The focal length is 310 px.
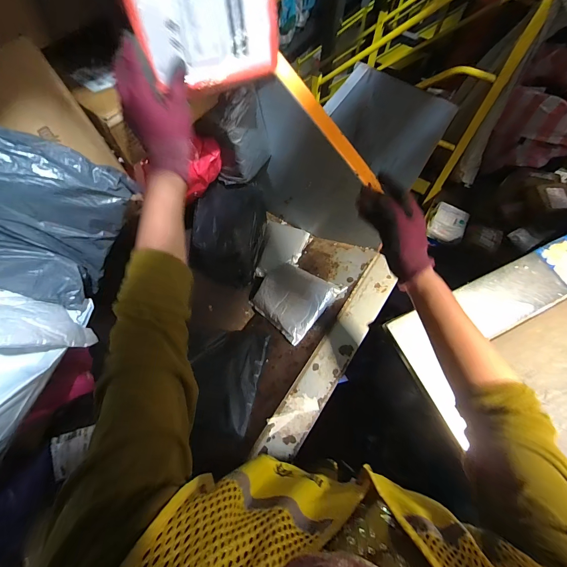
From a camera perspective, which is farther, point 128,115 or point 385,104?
point 385,104

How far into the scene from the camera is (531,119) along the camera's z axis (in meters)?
1.503

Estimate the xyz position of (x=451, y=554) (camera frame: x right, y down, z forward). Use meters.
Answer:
(0.133, 0.214, 0.245)

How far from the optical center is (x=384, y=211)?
1.463ft

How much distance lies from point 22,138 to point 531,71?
8.133 ft

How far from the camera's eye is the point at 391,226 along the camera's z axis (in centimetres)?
43.8

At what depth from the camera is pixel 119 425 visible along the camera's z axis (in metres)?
0.270

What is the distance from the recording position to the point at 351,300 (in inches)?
25.88

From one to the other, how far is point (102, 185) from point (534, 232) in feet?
6.077

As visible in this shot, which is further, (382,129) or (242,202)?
(382,129)

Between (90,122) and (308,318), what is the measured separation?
479 millimetres

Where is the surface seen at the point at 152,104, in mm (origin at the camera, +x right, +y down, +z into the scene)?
(-153, -210, 362)

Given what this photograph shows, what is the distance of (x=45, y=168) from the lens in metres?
0.327

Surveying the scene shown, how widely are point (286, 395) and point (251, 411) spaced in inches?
2.73

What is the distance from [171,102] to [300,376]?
477mm

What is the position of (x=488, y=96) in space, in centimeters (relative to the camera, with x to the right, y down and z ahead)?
(84.1, -76.7, 126.7)

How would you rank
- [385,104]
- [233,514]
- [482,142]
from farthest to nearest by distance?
1. [482,142]
2. [385,104]
3. [233,514]

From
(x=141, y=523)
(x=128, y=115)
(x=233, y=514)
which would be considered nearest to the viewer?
(x=141, y=523)

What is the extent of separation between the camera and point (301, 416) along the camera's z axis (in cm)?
55.7

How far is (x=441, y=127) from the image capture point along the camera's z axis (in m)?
1.244

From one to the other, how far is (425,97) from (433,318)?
1.158m

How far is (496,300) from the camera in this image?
620mm

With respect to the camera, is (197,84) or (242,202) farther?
(242,202)
